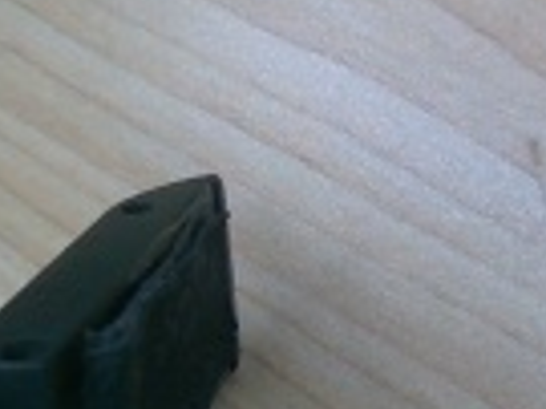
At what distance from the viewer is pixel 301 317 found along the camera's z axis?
10.8 centimetres

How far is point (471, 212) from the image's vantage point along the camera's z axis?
0.358 feet

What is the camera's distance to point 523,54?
0.387 ft

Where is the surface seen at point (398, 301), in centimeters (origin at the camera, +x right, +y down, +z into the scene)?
(1.5, 1.2, 10.6)

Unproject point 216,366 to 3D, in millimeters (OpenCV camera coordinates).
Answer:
(-5, 15, 89)

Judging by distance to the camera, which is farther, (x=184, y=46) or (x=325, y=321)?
(x=184, y=46)

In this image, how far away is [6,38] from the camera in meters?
0.137

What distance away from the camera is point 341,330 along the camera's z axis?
106 millimetres

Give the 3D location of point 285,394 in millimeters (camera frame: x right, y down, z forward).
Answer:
(2, 22, 104)

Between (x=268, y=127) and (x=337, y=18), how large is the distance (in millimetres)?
20

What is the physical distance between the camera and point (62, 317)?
0.218 feet

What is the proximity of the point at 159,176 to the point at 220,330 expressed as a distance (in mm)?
35

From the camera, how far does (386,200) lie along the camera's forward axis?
112 mm

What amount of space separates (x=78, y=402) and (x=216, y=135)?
0.203 ft

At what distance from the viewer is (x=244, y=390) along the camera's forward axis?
0.345 feet

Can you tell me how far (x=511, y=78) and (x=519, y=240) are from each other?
0.024 meters

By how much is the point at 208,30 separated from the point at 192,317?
0.060m

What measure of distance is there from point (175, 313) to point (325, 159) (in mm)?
45

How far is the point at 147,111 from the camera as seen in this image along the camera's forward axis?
126 millimetres
